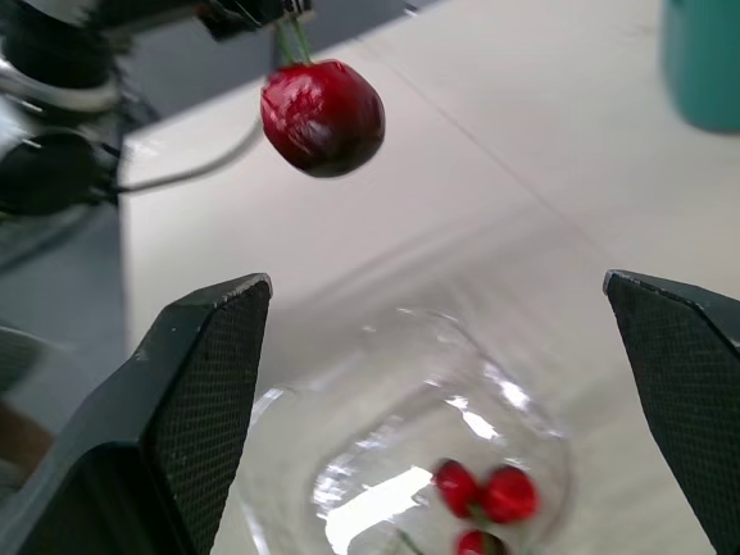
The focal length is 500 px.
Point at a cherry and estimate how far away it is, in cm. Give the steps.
Pixel: (323, 113)
Endpoints: (264, 124), (383, 114)
Size in the image = √((383 − 264)² + (124 − 114)²) = 119 px
Physical size ≈ 3.7 cm
Depth = focal length × physical size ÷ size in the image = 500 × 3.7 ÷ 119 = 15.5 cm
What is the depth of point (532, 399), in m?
0.320
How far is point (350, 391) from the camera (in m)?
0.358
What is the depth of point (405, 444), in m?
0.324
